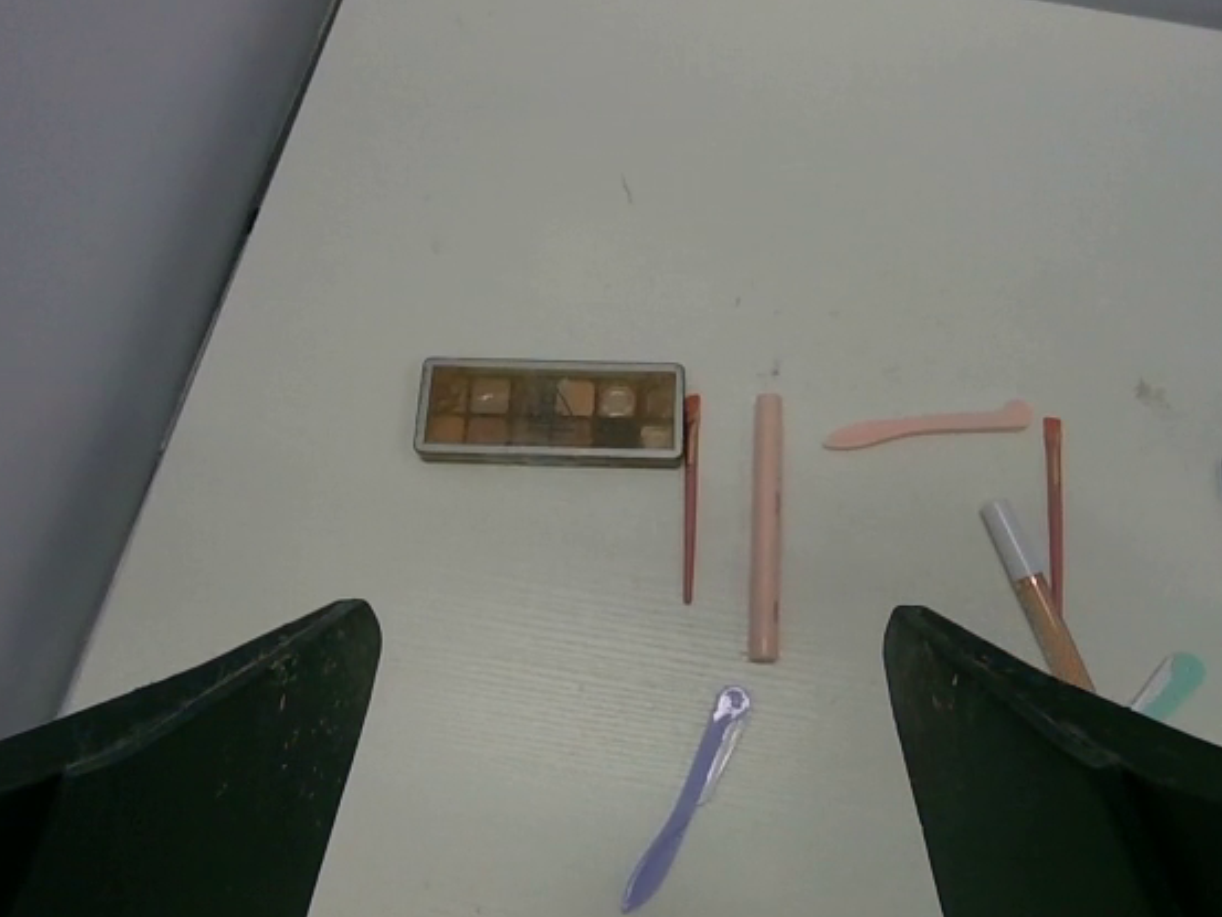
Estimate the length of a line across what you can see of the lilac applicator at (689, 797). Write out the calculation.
Real size ≈ 10.3 cm
Opposite edges: (636, 909), (742, 688)
Apparent size = sqrt((742 - 636)^2 + (909 - 688)^2) = 245 px
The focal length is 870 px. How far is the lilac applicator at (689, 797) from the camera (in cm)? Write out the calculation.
Distance = focal length * real size / apparent size = 870 * 10.3 / 245 = 36.6 cm
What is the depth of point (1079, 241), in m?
0.47
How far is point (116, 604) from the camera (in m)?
0.40
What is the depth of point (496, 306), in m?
0.45
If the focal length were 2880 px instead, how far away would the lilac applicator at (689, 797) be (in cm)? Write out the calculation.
Distance = focal length * real size / apparent size = 2880 * 10.3 / 245 = 121.1 cm
